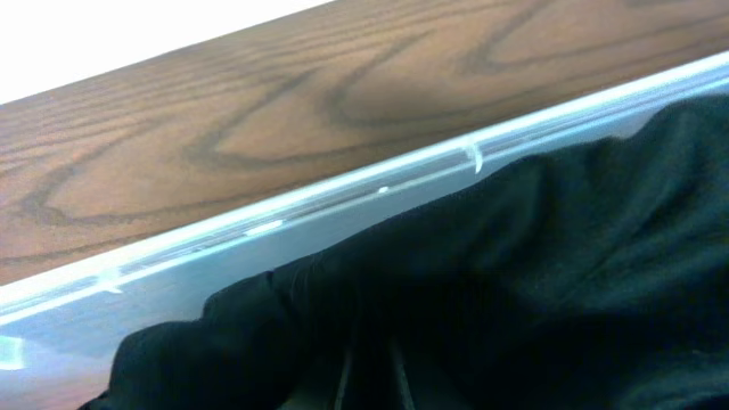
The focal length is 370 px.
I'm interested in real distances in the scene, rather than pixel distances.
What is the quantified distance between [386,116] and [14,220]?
24.9cm

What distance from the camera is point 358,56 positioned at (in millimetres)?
268

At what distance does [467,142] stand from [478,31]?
0.10 metres

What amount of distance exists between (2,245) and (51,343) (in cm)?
7.8

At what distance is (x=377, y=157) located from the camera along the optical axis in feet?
0.77

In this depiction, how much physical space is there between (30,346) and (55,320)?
17 millimetres

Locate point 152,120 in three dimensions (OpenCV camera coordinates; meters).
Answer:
(-0.151, -0.060, 0.259)

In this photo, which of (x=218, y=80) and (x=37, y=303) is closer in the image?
(x=37, y=303)

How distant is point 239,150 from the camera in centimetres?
24.3

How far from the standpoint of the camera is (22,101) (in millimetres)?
274

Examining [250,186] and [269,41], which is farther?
[269,41]

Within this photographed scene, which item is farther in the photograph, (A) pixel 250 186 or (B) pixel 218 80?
(B) pixel 218 80

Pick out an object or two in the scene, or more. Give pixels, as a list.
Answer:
- black garment (547,262)

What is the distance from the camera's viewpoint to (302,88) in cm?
26.0

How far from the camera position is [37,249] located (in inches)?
8.90

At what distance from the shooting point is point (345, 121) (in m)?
0.25

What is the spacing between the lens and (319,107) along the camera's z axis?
25.2 centimetres

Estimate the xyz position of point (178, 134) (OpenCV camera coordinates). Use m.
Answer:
(-0.129, -0.048, 0.252)
